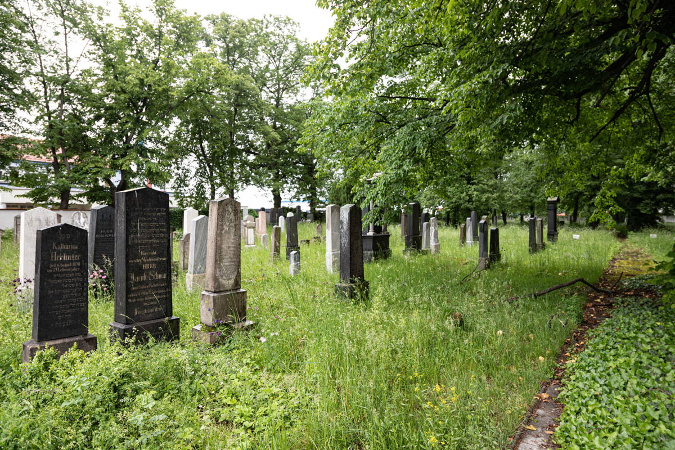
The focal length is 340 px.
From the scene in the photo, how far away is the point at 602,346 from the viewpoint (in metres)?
4.00

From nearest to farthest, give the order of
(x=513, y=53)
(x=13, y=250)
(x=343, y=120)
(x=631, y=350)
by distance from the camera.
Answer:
1. (x=631, y=350)
2. (x=513, y=53)
3. (x=343, y=120)
4. (x=13, y=250)

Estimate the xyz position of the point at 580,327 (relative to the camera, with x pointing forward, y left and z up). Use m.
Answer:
(5.18, -3.74, -1.57)

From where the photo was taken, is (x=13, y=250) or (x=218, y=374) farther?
(x=13, y=250)

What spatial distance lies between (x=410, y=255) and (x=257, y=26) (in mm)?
25326

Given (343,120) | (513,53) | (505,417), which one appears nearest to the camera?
(505,417)

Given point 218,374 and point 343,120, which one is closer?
point 218,374

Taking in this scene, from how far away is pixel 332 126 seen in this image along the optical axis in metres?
8.48

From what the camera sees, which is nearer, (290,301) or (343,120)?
(290,301)

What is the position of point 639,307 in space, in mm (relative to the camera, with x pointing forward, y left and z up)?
(5195, -4669, -1281)

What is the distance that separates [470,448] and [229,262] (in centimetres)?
361

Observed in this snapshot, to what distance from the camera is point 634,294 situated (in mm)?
6391

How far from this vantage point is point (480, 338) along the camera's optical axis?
4.35m

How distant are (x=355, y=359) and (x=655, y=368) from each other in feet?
9.46

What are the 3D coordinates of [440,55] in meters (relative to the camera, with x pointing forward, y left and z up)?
(6.95, -2.12, 3.49)

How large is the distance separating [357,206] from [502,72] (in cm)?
324

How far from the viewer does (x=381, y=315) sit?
4762 millimetres

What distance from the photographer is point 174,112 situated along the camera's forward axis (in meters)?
21.4

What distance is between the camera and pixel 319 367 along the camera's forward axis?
3.37 metres

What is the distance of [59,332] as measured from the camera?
3748 mm

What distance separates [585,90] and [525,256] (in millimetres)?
7163

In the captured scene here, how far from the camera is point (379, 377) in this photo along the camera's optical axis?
128 inches

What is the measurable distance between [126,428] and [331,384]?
1.65m
